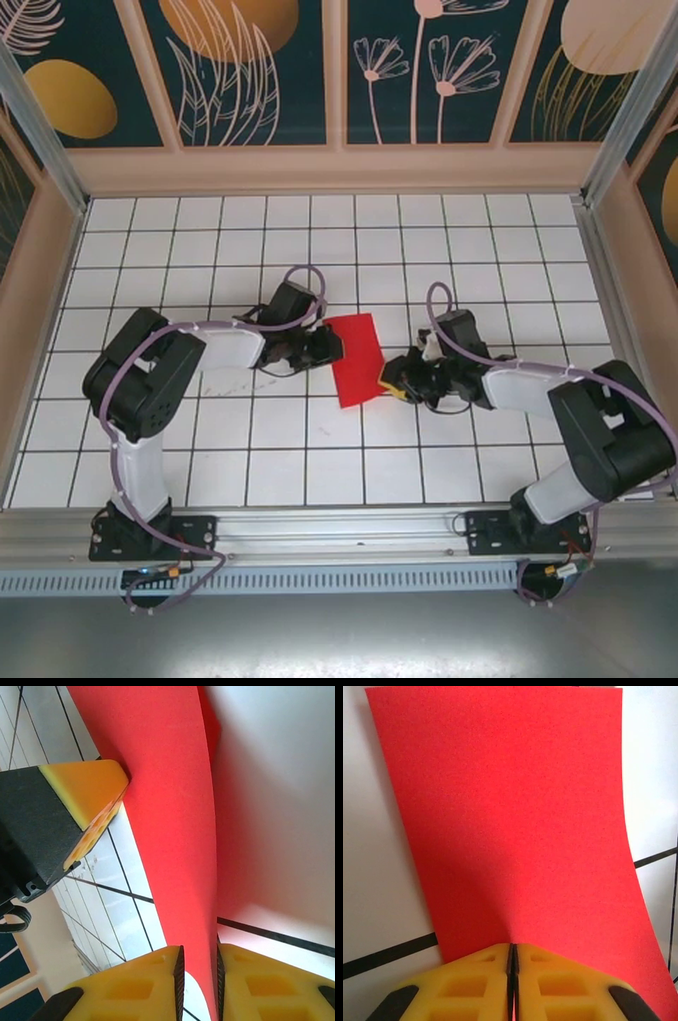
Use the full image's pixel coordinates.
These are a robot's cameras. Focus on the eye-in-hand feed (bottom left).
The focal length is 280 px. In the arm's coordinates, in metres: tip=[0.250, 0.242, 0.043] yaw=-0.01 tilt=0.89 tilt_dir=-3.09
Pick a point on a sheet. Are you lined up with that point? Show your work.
Sheet: at (172, 790)
Spot straight below the gripper: (262, 915)
Error right in the image ≈ -0.051 m
Error up in the image ≈ 0.041 m
Image right, in the arm's axes = (cos(yaw), sin(yaw)) = (cos(-0.01), sin(-0.01)) = (1.000, -0.010)
Image up, in the arm's axes = (-sin(yaw), cos(yaw)) = (0.010, 1.000)
Move = error right * image right + error up * image up = -0.051 * (1.000, -0.010) + 0.041 * (0.010, 1.000) = (-0.051, 0.042) m
New position = tip + move = (0.250, 0.242) + (-0.051, 0.042) = (0.199, 0.284) m
Length of the move = sqrt((-0.051)^2 + 0.042^2) = 0.066 m
Lined up (within 0.02 m)? 0.066 >= 0.02, so no
